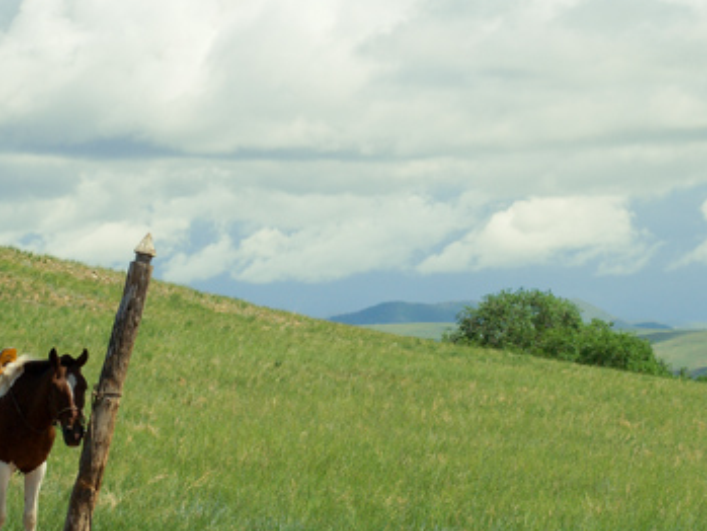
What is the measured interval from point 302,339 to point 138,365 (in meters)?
13.7

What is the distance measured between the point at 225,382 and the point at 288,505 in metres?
15.1

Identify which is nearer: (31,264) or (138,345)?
(138,345)

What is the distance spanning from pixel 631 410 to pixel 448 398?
5.25 m

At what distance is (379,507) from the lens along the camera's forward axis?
17595mm

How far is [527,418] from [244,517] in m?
15.8

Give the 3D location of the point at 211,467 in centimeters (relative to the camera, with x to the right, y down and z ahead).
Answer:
(-206, 291, 1964)

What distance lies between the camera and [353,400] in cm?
3112

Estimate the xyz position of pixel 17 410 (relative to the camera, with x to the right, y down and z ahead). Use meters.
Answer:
(-3.16, 1.36, 12.67)

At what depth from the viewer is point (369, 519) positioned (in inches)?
661

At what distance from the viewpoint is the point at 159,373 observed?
3143cm

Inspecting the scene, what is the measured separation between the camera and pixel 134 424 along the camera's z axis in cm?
2323

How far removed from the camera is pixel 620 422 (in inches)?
1279

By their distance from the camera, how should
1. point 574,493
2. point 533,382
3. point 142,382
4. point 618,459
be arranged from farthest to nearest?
point 533,382 > point 142,382 > point 618,459 > point 574,493

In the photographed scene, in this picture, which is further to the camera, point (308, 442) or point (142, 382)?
point (142, 382)

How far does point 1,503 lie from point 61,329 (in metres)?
25.8

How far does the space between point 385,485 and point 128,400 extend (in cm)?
858

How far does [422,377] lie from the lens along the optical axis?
39641mm

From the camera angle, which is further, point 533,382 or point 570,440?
point 533,382

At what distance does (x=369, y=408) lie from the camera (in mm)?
29748

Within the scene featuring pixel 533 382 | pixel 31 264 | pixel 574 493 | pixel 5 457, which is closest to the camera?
pixel 5 457

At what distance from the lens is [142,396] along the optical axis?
27.3 meters

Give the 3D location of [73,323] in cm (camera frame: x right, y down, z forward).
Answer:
(-830, 170, 3987)
